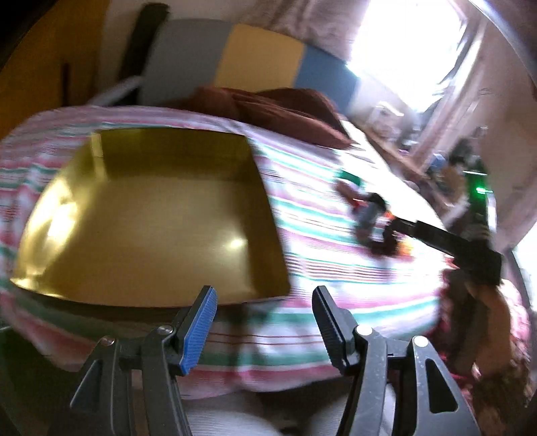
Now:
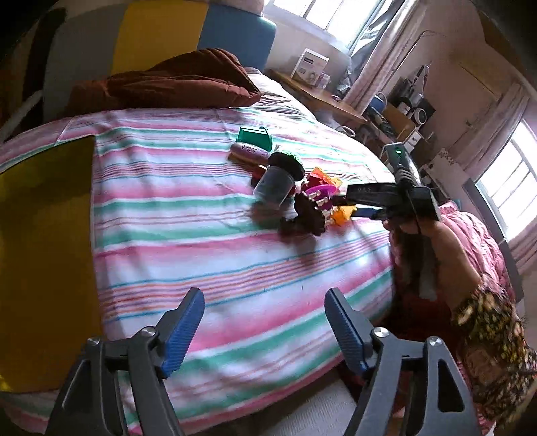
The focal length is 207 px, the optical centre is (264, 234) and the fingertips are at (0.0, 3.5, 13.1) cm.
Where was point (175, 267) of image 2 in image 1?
[310, 251]
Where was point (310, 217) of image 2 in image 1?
[389, 244]
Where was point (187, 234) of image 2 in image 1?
[314, 232]
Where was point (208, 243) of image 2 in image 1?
[327, 242]
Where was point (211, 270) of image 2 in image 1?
[330, 259]
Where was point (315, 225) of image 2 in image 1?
[391, 251]
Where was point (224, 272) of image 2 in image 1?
[338, 263]
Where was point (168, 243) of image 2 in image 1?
[303, 234]
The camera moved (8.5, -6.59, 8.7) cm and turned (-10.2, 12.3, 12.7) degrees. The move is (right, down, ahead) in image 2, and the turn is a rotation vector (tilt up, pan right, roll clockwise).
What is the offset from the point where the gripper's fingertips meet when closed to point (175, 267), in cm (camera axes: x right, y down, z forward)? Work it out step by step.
Same point in image 1: (310, 251)
Lens distortion: too large to triangulate
Depth by eye ~ 18.8 cm
Right of the camera ~ -8.7 cm
Down from the camera ~ 3.3 cm
Offset = (right, down, depth) - fingertips = (-8.7, 3.3, 18.8) - (0.0, 3.5, 13.1) = (-8.7, -0.2, 5.7) cm
Would the fingertips close on that exact spot? no
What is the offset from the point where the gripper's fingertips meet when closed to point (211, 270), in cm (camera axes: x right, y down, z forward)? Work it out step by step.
Same point in image 1: (330, 259)
Lens distortion: too large to triangulate
Depth by eye ~ 20.3 cm
Right of the camera ~ -5.4 cm
Down from the camera ~ 3.7 cm
Offset = (right, down, depth) - fingertips = (-5.4, 3.7, 20.3) - (0.0, 3.5, 13.1) = (-5.4, 0.2, 7.2) cm
Would the fingertips close on that exact spot? no
